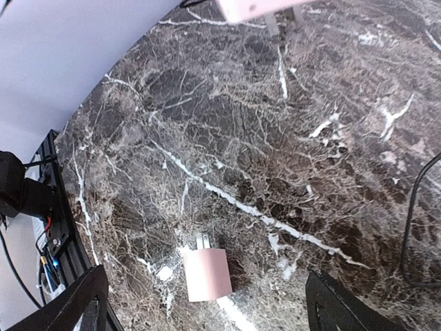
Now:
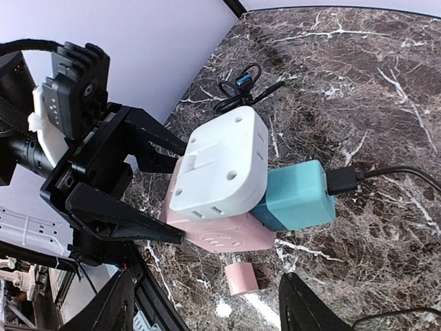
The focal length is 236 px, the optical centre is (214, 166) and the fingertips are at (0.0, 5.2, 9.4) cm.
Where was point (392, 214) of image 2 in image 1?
[439, 211]
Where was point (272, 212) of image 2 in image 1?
out of view
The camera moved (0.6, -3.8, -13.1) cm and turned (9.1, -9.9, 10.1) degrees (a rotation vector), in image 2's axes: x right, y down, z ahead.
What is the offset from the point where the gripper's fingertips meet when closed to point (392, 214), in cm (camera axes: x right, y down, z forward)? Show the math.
Same point in image 1: (439, 211)
Lens distortion: too large to triangulate
Depth ≈ 22.4 cm
Right of the camera ≈ 21.4 cm
Down from the camera ≈ 5.8 cm
From the fingertips = (right, down, depth) - fingertips = (21.4, 5.8, 22.4) - (0.0, 5.2, 9.4) = (21.4, 0.6, 13.0) cm
Between the fingers? no
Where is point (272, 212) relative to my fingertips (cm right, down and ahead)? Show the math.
Same point in image 1: out of view, so can't triangulate
Depth ≈ 12.8 cm
Right of the camera ≈ 3.3 cm
Down from the camera ≈ 2.6 cm
From the fingertips = (right, down, depth) - fingertips = (3.3, 2.6, 12.8) - (0.0, 5.2, 9.4) = (3.3, -2.6, 3.4) cm
Between the fingers? no
